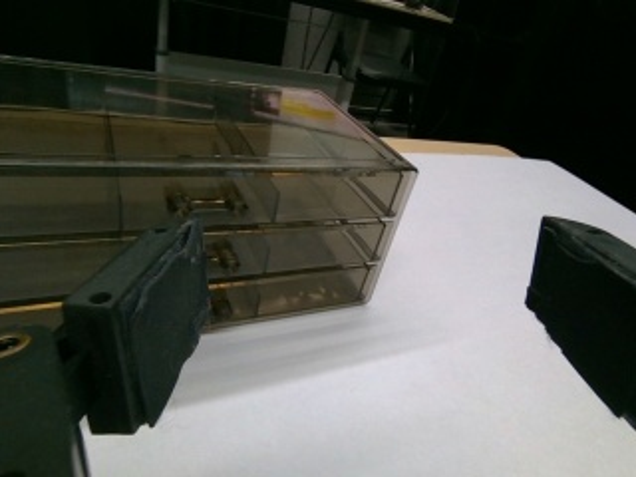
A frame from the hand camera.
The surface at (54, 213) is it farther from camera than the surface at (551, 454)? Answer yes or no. No
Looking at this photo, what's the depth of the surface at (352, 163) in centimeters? Around 22.8 centimeters
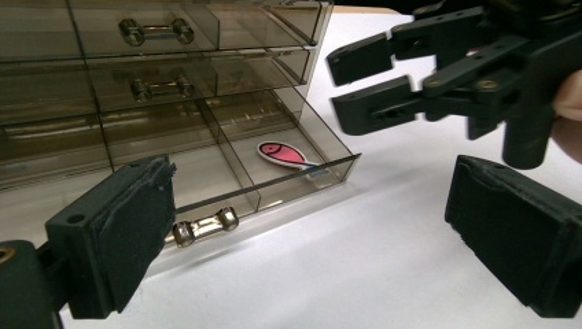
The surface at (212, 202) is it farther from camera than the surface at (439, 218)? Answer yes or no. No
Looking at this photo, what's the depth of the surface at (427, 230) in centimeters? Around 21.6 centimeters
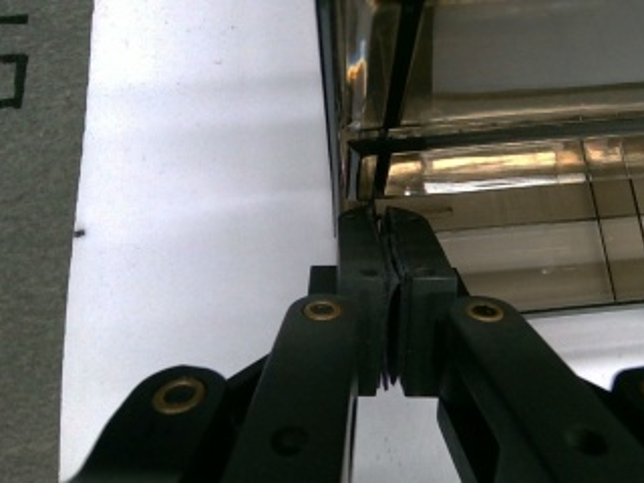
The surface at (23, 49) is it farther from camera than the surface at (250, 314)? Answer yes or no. Yes
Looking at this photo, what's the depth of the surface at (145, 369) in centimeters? Around 13.1 centimeters
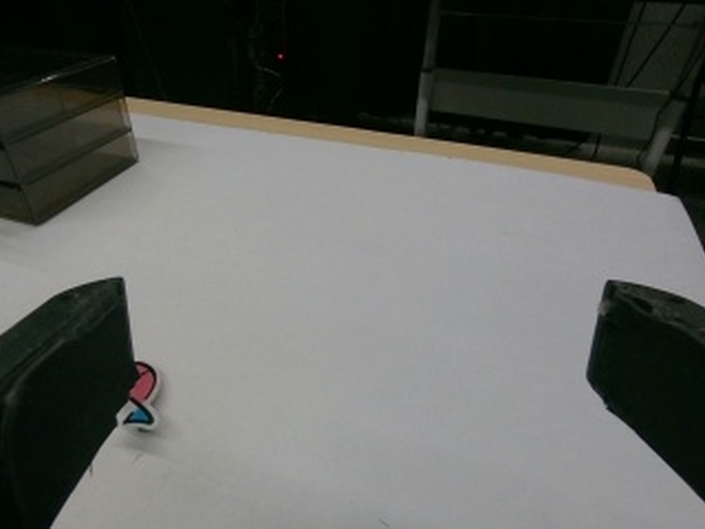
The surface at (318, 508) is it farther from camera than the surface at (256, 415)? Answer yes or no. No
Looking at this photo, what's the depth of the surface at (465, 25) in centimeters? Around 180.6 centimeters
